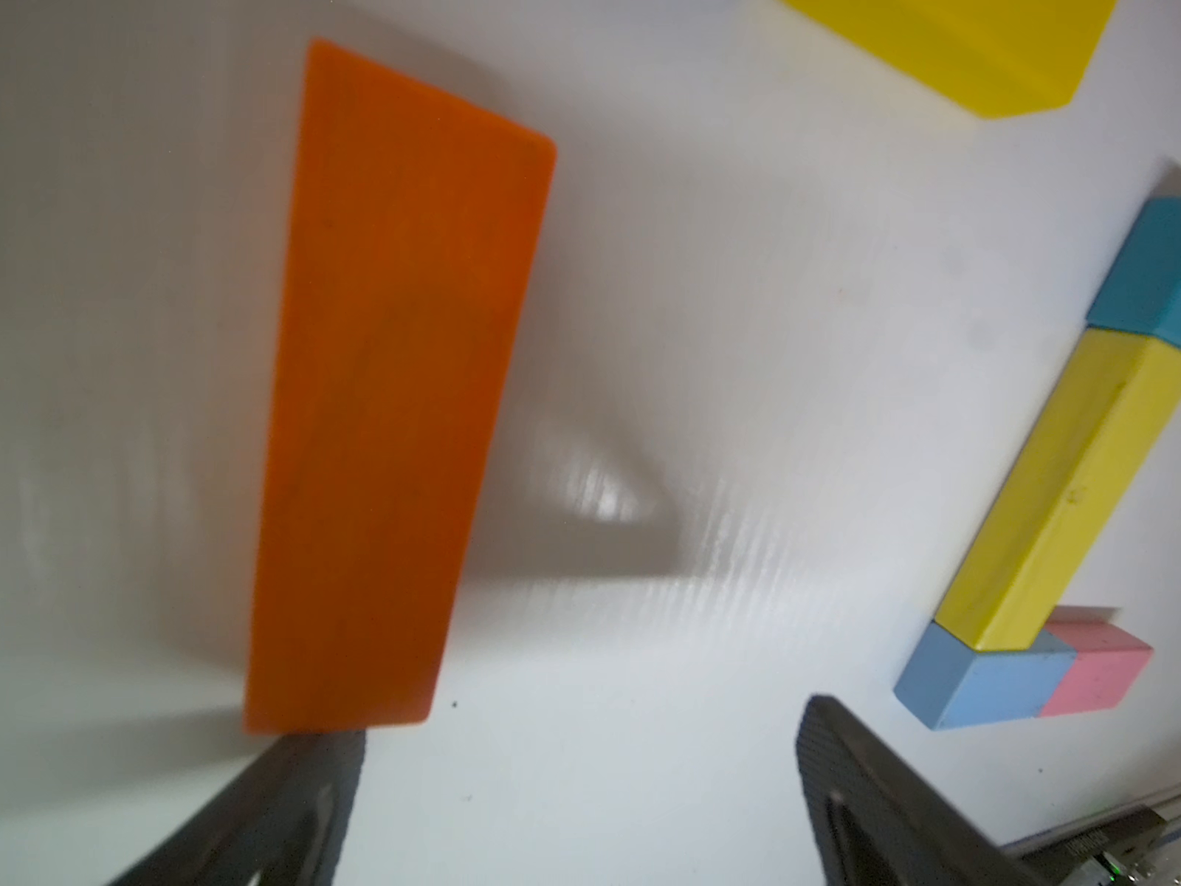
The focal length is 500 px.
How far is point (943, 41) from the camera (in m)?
0.076
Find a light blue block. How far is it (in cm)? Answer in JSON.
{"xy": [959, 687], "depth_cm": 15.0}
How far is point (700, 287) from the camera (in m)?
0.089
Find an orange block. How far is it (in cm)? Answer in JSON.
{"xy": [423, 179], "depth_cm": 5.9}
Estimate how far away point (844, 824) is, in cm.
8.2
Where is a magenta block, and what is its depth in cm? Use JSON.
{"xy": [1111, 653], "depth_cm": 17.9}
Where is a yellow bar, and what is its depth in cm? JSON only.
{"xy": [1126, 376], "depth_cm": 12.3}
